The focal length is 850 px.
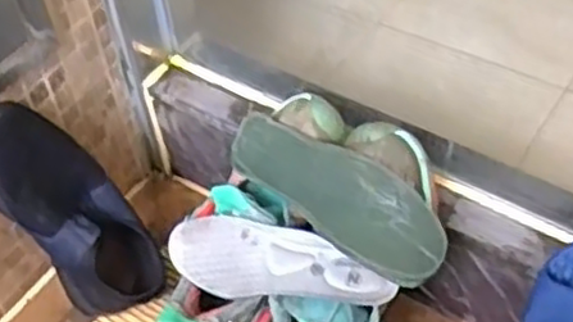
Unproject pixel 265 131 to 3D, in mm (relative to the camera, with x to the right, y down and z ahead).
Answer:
(-21, -30, 866)

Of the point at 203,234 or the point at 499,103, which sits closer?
the point at 203,234

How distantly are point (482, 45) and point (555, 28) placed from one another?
119 millimetres

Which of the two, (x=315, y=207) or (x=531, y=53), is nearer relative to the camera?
(x=315, y=207)

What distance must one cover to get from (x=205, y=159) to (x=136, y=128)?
10.1 cm

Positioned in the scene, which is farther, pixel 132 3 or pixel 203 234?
pixel 132 3

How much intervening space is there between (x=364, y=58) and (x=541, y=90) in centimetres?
24.9

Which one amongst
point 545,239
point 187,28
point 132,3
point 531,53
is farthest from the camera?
point 531,53

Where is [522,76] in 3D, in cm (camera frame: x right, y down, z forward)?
(33.4, -12.0, 120.3)

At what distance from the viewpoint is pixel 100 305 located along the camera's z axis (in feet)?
3.022

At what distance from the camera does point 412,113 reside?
1139 millimetres

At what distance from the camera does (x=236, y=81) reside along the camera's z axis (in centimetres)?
100.1

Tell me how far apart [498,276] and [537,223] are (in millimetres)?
71

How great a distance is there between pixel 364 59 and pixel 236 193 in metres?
0.435

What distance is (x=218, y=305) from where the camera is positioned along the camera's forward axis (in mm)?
859

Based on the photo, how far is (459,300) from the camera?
0.910 metres

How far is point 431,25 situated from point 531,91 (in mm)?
203

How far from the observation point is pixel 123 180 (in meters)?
1.091

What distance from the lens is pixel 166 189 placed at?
1.124 m

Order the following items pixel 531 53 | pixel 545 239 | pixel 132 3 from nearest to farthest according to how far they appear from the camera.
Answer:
1. pixel 545 239
2. pixel 132 3
3. pixel 531 53

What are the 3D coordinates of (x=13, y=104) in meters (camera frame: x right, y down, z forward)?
(-0.276, -0.057, 0.859)

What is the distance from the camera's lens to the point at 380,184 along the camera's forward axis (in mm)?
800

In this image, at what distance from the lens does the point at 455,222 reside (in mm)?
844
